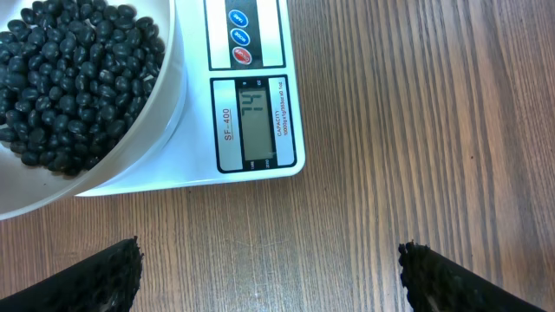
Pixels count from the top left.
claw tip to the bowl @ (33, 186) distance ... 154 millimetres
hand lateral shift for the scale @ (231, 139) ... Left 32 millimetres
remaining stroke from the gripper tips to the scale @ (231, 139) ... 113 millimetres
